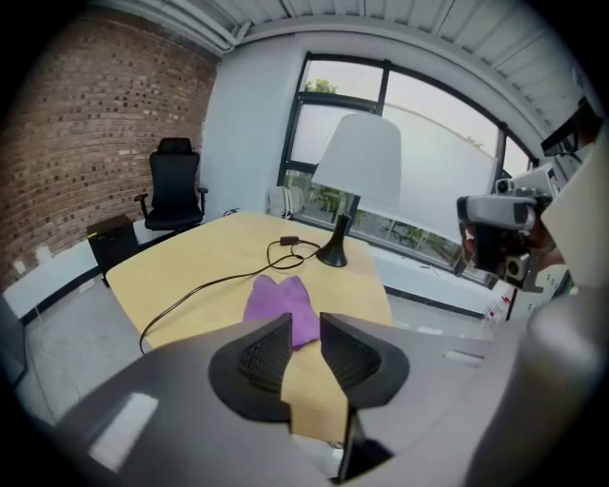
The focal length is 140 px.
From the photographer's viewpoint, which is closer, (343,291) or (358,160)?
(358,160)

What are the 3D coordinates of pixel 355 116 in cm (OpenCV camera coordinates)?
(10.1, -24.8, 21.8)

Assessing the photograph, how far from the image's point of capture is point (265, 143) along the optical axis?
1.264 m

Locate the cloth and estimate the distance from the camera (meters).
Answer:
(279, 301), 0.219 meters

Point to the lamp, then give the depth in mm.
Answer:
[358, 161], 231 mm

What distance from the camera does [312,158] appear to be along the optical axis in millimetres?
1474

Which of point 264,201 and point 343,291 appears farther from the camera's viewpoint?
point 264,201

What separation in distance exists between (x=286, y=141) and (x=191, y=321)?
5.844 ft

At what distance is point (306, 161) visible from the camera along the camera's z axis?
1503 millimetres

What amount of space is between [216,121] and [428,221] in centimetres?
282.3

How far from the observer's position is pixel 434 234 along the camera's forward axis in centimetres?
139.0

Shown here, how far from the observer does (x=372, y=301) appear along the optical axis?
275mm

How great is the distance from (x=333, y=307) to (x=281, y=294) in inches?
3.94

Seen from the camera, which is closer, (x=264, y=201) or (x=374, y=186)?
(x=374, y=186)

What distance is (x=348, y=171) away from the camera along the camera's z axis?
0.240 m

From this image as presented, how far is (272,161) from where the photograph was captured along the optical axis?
1.375 metres

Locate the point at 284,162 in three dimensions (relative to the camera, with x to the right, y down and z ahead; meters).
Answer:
(-0.217, -0.936, 1.527)

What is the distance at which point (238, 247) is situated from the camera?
0.374 metres
